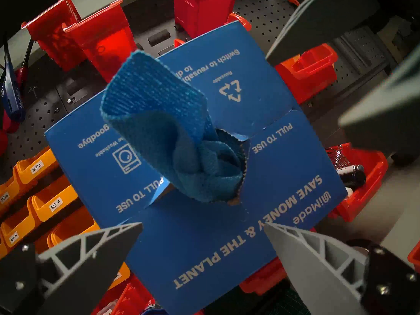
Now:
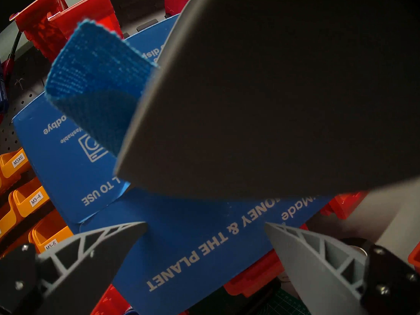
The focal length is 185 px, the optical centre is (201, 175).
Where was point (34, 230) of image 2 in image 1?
[53, 233]
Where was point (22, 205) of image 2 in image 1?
[42, 210]
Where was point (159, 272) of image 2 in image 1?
[184, 271]
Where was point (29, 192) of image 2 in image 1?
[48, 198]
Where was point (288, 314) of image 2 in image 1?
[297, 312]
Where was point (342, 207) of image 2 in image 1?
[347, 210]
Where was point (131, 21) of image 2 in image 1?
[143, 31]
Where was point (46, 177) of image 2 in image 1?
[81, 186]
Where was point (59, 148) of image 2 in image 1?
[94, 161]
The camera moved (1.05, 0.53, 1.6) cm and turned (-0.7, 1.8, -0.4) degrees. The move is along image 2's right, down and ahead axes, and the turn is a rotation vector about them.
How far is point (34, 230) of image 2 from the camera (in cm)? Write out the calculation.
Match in image 1: (53, 233)
Lens distortion: too large to triangulate
Depth by eye ≈ 26.1 cm
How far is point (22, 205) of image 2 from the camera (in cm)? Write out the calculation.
Match in image 1: (42, 210)
Lens distortion: too large to triangulate
Depth by eye ≈ 25.0 cm
